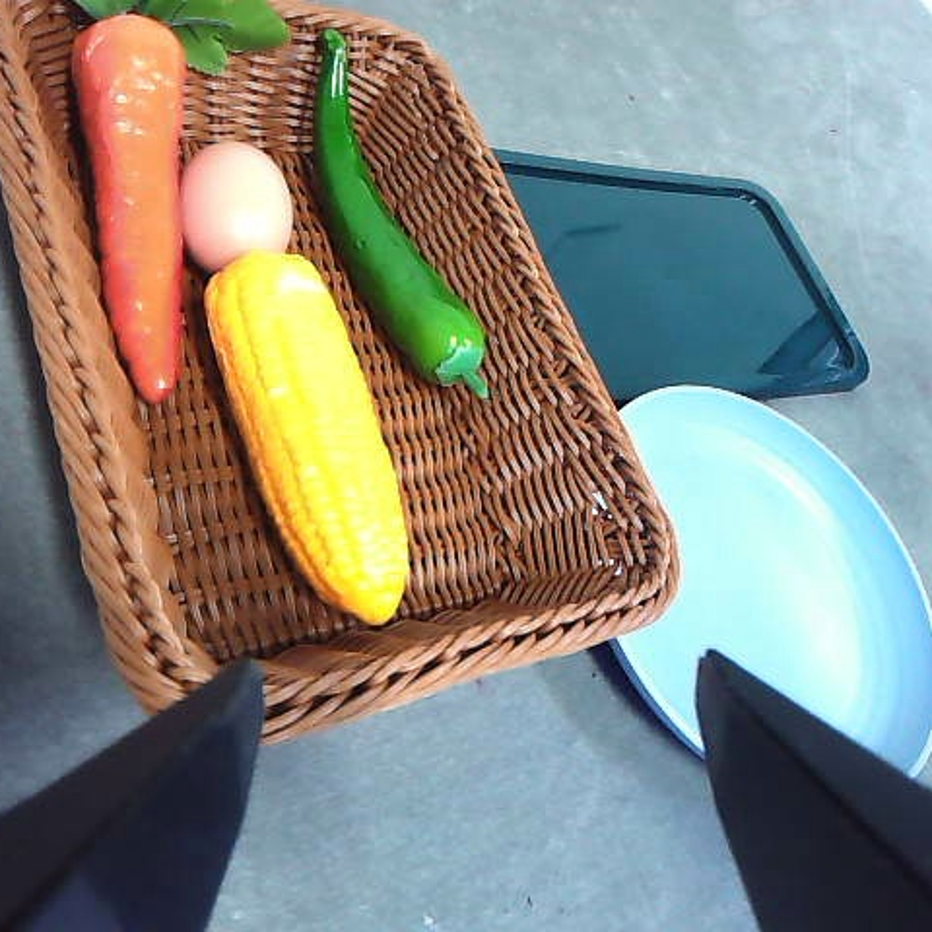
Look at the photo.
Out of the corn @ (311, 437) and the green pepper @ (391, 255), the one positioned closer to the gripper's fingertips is the corn.
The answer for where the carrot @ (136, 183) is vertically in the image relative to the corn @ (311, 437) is up.
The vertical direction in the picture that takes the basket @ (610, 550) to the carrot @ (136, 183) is up.
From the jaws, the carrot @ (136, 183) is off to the left as seen in the photo.
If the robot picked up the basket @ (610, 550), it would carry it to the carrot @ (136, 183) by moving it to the left in the frame.
